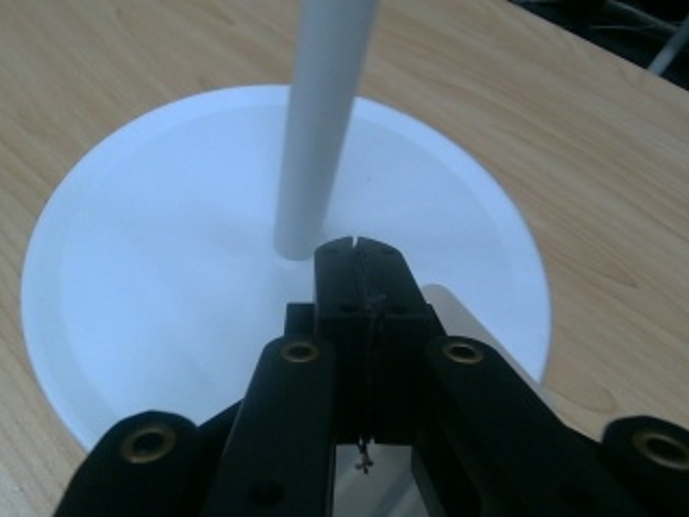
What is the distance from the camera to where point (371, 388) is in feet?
0.268

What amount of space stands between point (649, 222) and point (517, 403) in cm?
23.1

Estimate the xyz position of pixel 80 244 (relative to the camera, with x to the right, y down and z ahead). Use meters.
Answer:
(-0.104, -0.006, 0.177)

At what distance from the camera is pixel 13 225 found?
0.189m

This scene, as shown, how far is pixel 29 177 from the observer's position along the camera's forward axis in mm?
205

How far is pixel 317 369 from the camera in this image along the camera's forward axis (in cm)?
7.0

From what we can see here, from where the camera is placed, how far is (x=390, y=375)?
0.081 meters

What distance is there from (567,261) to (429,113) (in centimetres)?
11.3

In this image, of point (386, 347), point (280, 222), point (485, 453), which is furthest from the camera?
point (280, 222)

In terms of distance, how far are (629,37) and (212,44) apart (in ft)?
6.043

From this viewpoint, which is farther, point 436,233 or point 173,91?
point 173,91

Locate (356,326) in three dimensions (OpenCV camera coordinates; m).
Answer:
(0.002, 0.012, 0.081)

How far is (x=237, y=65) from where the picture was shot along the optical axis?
27.6cm

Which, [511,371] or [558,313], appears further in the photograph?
[558,313]

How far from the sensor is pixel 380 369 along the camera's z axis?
0.081 meters

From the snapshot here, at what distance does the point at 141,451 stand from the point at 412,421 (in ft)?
0.147

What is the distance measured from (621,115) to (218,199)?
255 mm

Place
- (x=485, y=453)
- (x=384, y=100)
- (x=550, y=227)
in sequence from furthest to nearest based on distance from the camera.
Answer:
(x=384, y=100), (x=550, y=227), (x=485, y=453)

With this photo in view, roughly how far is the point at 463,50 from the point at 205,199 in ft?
0.716

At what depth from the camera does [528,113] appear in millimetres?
289

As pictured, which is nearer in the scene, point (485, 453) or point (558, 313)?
point (485, 453)

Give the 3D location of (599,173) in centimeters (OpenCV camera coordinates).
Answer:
(13.9, -4.7, 26.6)

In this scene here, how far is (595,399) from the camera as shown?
0.187 metres
